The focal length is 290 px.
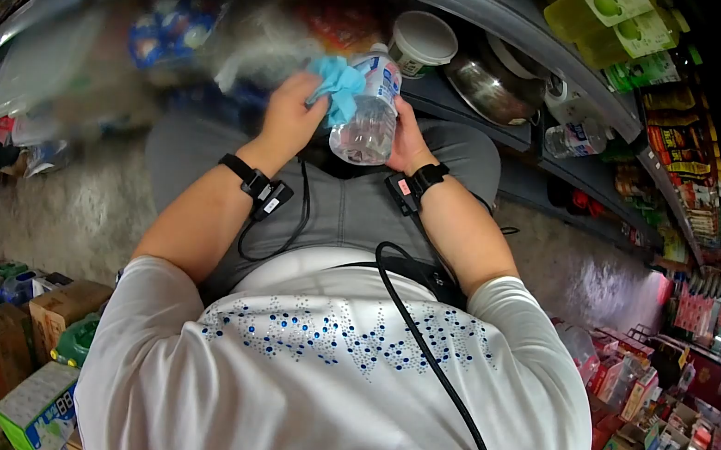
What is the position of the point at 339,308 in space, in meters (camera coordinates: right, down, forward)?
(-0.019, 0.078, 0.256)

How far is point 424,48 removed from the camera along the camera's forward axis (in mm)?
444

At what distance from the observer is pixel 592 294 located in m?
1.461

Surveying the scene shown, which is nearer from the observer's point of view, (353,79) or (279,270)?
(353,79)

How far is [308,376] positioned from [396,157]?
0.378 meters

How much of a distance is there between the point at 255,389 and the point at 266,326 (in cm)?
5.8

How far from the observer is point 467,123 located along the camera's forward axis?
0.589 meters

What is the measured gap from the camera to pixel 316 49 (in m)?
0.482

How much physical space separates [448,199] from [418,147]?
98mm

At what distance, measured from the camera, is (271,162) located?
377mm

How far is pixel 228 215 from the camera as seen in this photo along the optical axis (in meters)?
0.364

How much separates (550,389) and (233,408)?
25.3 centimetres

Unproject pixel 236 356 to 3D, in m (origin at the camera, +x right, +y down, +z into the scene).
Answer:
(-0.087, 0.091, 0.171)

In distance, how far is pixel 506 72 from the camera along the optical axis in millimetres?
538

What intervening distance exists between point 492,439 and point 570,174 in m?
0.857

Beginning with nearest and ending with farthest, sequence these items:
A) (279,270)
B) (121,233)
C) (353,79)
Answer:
1. (353,79)
2. (279,270)
3. (121,233)

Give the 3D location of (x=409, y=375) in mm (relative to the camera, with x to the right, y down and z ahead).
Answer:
(44, 125, 215)

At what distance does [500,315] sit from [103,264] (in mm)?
1385

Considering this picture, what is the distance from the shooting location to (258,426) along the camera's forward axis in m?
0.140

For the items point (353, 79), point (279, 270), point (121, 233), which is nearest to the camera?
point (353, 79)

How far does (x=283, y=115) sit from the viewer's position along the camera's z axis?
1.132 ft
